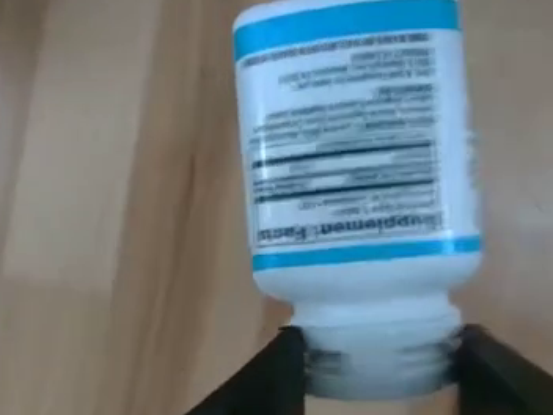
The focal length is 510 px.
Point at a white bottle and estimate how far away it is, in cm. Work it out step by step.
Position in the image: (366, 242)
Opposite edges: (248, 204), (473, 182)
Size in pixels = sqrt((473 - 248)^2 + (204 - 182)^2) = 226 px
Physical size ≈ 4.6 cm
Distance from the camera = focal length * physical size / size in pixels = 510 * 4.6 / 226 = 10.4 cm
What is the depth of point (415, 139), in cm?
9.9
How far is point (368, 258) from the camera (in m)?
0.099
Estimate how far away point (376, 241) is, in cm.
9.9
